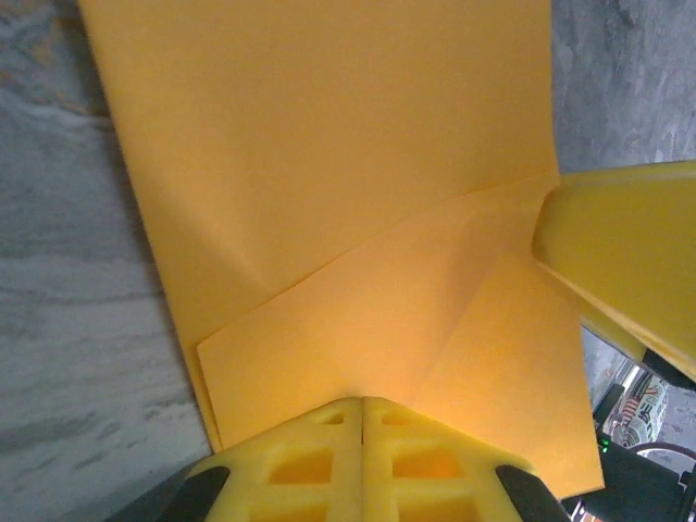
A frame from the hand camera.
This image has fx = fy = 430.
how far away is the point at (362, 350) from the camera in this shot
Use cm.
Its depth is about 8.8 cm.
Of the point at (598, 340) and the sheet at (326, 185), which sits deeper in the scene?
I think the point at (598, 340).
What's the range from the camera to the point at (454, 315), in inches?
Approximately 4.3 in.
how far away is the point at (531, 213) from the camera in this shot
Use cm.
Somewhere near 11.0 cm.
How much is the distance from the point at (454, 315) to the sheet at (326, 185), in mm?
It's about 57 mm.
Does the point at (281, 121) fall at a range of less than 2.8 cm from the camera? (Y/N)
N
